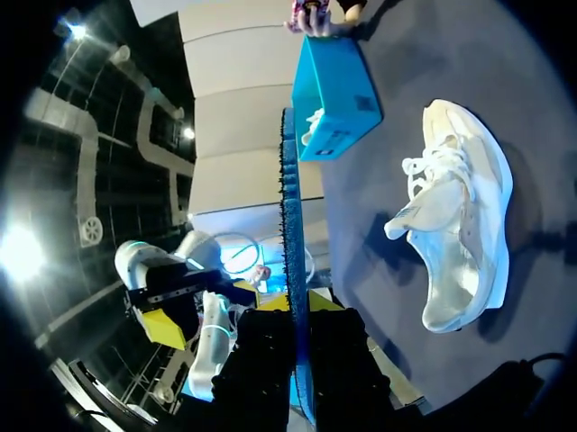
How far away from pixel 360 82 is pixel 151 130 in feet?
18.245

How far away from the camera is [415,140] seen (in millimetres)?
278

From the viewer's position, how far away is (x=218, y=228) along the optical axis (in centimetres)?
184.5

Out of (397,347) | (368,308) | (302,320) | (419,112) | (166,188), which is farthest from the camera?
(166,188)

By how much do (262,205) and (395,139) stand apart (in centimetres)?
155.0

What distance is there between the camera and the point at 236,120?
1.890 m

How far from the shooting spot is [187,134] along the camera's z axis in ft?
14.742

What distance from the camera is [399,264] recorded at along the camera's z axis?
0.383 metres

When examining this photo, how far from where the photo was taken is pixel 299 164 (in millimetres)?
1921

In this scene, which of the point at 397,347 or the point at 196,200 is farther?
the point at 196,200

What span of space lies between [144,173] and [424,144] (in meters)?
5.548

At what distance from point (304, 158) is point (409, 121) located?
0.434m

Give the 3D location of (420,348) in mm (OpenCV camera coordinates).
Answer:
(261, 279, 283)

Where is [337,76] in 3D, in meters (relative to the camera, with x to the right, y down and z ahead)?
(0.083, -0.331, 0.336)

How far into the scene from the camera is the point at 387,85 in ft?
0.985

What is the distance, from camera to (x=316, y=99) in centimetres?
69.0

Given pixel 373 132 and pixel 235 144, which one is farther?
pixel 235 144

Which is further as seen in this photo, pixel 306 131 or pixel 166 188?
pixel 166 188

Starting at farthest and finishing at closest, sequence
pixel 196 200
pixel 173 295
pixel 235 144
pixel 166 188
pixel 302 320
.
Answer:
pixel 166 188
pixel 235 144
pixel 196 200
pixel 173 295
pixel 302 320

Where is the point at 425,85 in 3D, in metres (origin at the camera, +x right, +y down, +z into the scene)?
(0.208, -0.226, 0.203)

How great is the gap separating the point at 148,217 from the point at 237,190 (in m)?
4.054

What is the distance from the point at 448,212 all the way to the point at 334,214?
2.307ft

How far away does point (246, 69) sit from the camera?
156.3 centimetres
